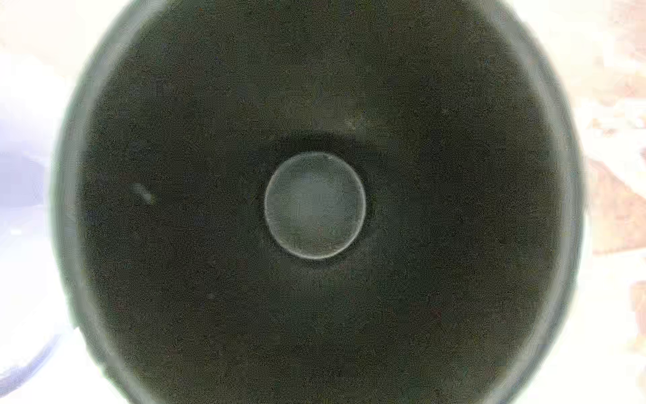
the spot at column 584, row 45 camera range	15 centimetres
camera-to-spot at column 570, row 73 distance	15 centimetres
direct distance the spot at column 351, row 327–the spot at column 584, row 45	22 centimetres
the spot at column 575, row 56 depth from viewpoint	15 centimetres
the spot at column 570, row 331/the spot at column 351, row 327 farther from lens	the spot at column 570, row 331
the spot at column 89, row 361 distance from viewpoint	15 centimetres
